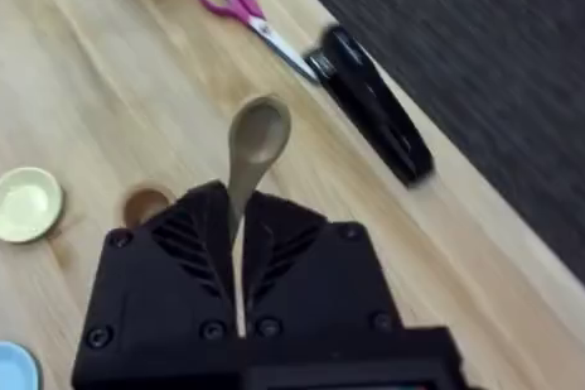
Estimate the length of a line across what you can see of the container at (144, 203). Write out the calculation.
Real span: about 4.9 cm
Edges: (118, 218), (164, 188)
Span in the image = sqrt((164 - 118)^2 + (218 - 188)^2) = 55 px
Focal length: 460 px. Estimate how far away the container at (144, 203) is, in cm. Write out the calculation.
Depth = focal length * real span / span in the image = 460 * 4.9 / 55 = 41.0 cm
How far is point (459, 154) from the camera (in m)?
0.479
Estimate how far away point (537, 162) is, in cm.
133.9
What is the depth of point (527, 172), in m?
1.331
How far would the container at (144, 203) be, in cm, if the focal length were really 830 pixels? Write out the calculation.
Depth = focal length * real span / span in the image = 830 * 4.9 / 55 = 73.9 cm
